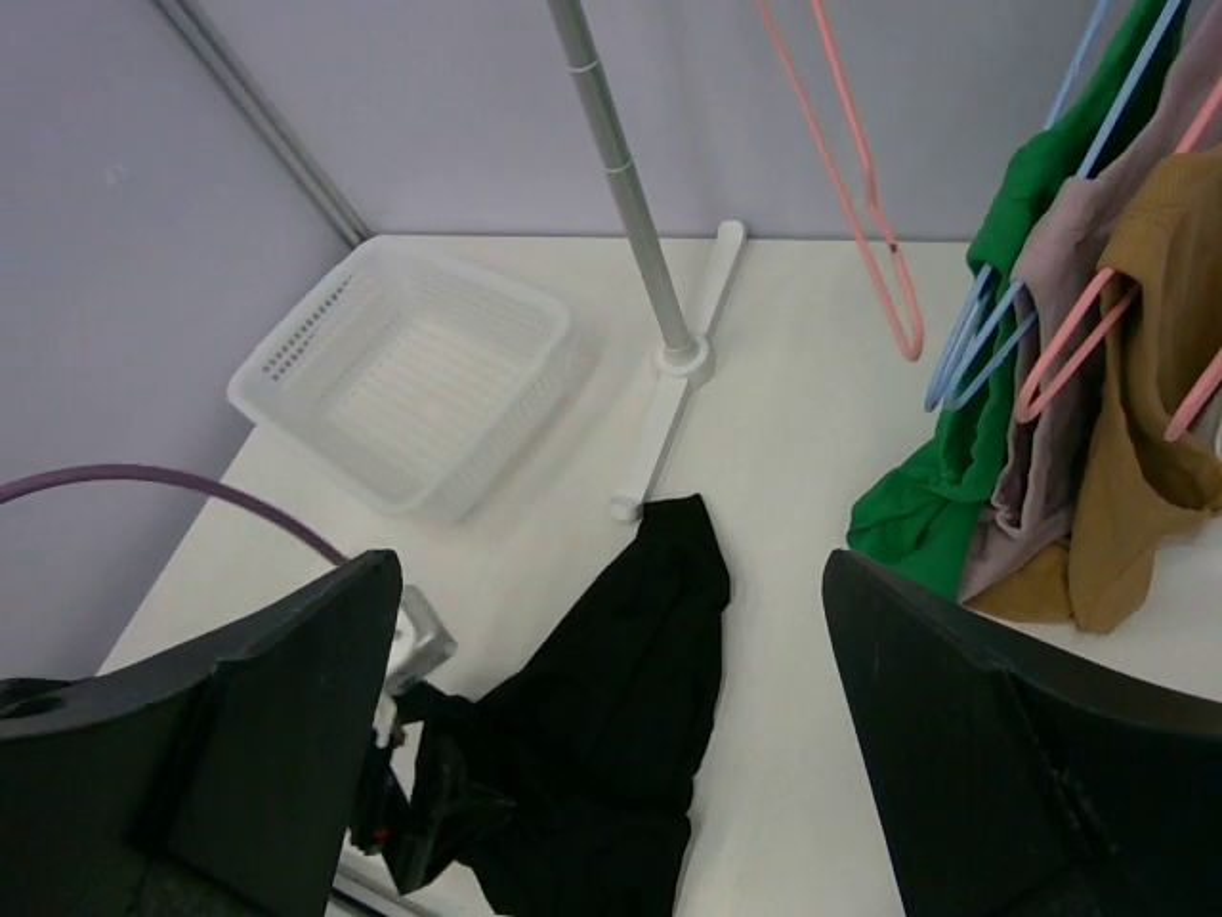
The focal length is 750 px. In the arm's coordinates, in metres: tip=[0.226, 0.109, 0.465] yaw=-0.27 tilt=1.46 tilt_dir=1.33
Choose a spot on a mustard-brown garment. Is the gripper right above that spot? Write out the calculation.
Mustard-brown garment: at (1152, 488)
Spot straight below the gripper: (826, 844)
Offset right in the image ≈ 0.208 m
Offset up in the image ≈ 0.140 m
Image right, in the arm's axes = (cos(yaw), sin(yaw)) = (cos(-0.27), sin(-0.27)) = (0.964, -0.267)
Image up, in the arm's axes = (-sin(yaw), cos(yaw)) = (0.267, 0.964)
Move = offset right × image right + offset up × image up = 0.208 × (0.964, -0.267) + 0.140 × (0.267, 0.964) = (0.238, 0.079) m
Target = tip + move = (0.226, 0.109) + (0.238, 0.079) = (0.464, 0.188) m
Length of the move = √(0.238² + 0.079²) = 0.251 m
Lined up (within 0.02 m)? 0.251 ≥ 0.02, so no
